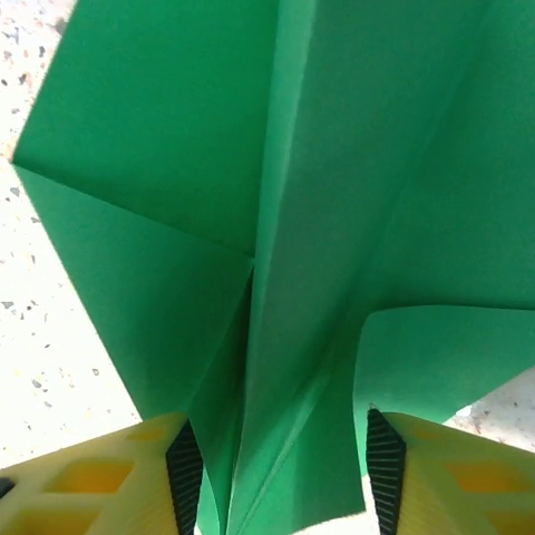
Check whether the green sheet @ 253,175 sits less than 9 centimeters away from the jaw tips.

yep

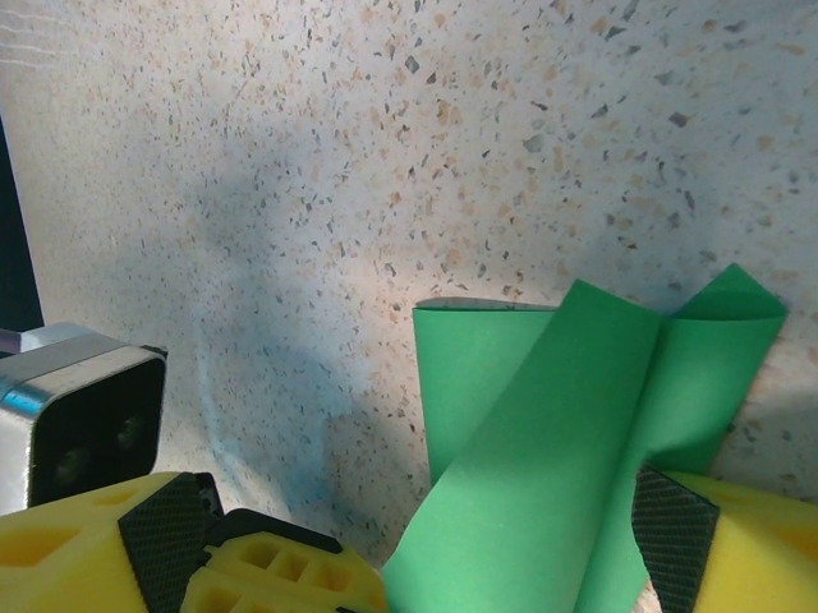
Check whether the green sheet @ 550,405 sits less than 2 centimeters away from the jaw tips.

nope

